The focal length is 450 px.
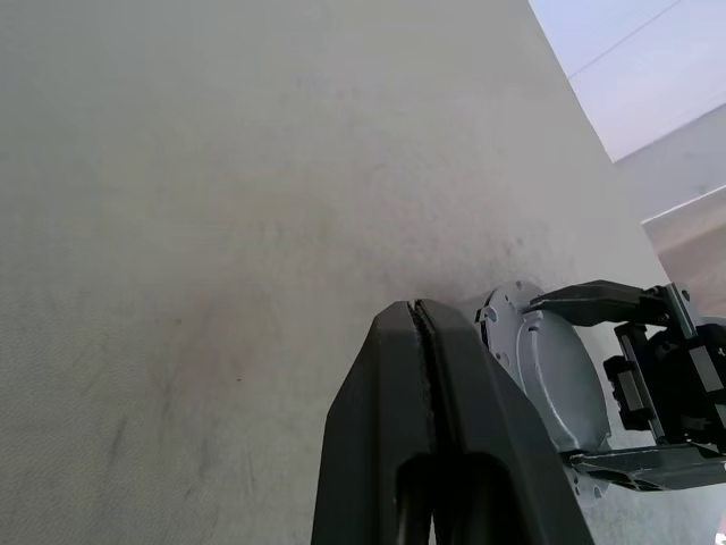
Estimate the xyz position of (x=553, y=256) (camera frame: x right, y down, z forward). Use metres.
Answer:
(0.147, -0.015, 0.347)

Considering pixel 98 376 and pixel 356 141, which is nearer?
pixel 98 376

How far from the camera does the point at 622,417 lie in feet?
0.726

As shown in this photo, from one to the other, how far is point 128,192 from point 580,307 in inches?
7.76

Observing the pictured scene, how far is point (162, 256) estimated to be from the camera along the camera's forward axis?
0.458ft

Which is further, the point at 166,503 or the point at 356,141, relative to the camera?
the point at 356,141

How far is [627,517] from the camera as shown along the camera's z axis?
0.263 m

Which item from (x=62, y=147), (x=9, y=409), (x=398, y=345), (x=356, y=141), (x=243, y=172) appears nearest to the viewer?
(x=398, y=345)

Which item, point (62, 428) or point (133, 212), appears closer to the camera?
point (62, 428)

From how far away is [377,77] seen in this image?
27.4 centimetres

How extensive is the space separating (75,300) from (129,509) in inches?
2.21

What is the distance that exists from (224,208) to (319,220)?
0.145 feet

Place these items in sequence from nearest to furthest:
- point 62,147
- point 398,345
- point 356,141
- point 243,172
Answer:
point 398,345
point 62,147
point 243,172
point 356,141

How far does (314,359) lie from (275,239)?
0.048 metres

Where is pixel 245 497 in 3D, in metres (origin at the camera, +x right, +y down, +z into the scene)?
(-0.034, 0.064, 0.129)

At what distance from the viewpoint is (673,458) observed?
0.170m

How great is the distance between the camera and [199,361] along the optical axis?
0.135m

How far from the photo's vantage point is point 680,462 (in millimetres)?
170

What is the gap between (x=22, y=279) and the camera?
0.375 ft

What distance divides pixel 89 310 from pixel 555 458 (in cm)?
11.9

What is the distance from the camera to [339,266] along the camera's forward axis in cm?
19.0

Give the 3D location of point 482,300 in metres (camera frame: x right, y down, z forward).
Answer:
(0.061, 0.013, 0.228)

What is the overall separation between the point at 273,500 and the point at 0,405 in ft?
0.247
